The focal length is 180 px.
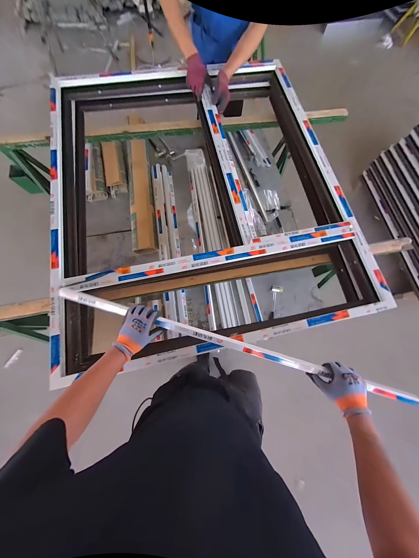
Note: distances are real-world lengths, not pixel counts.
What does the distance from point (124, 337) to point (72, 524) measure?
0.343 meters

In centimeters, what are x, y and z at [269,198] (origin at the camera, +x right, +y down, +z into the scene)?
(37.7, -50.3, 110.5)

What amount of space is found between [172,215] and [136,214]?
0.200 metres

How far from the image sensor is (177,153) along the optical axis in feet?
4.000

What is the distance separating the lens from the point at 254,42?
82.1 cm

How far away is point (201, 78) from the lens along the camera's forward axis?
85.3 centimetres

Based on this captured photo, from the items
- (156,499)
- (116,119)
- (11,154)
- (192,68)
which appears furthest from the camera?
(116,119)

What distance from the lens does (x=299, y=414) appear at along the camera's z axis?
2.910 feet

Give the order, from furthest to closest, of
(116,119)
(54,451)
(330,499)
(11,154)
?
(116,119), (11,154), (330,499), (54,451)

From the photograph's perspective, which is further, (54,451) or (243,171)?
(243,171)

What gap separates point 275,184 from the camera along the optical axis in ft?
4.238

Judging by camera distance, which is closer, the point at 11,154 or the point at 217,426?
the point at 217,426

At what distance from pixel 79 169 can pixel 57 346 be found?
0.810m

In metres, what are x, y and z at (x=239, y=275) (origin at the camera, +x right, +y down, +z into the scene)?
(0.130, -0.015, 0.777)

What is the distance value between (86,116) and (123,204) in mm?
530

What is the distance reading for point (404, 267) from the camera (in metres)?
1.636

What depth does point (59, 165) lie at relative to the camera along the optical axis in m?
0.739

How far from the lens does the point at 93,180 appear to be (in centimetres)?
104.1

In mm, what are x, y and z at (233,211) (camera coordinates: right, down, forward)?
(97, -276, 717)

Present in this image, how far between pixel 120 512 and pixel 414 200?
2522 mm

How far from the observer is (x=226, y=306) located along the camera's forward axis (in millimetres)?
906

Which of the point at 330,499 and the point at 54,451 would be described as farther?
the point at 330,499

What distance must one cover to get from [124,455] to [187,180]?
1261mm
